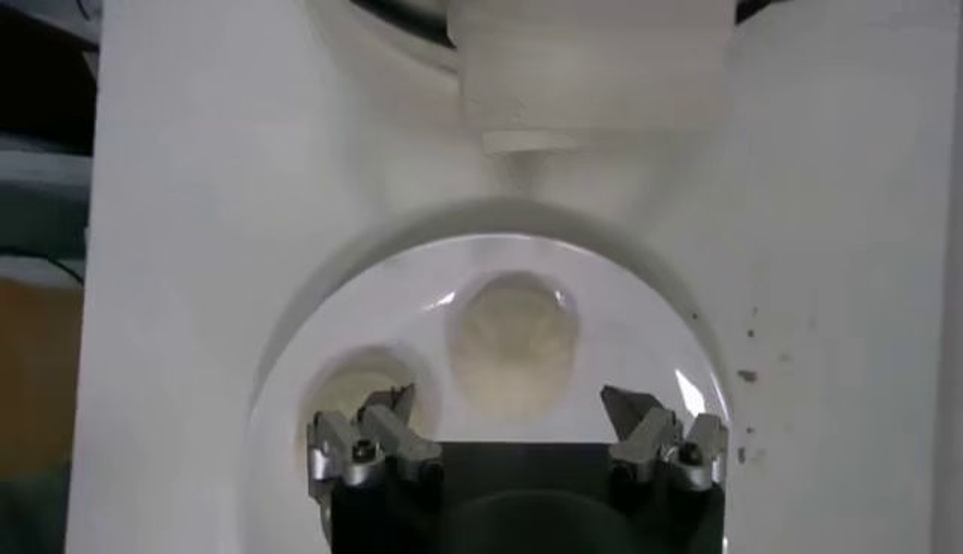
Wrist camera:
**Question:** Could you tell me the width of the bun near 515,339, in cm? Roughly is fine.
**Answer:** 9 cm

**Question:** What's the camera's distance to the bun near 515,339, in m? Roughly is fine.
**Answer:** 0.32 m

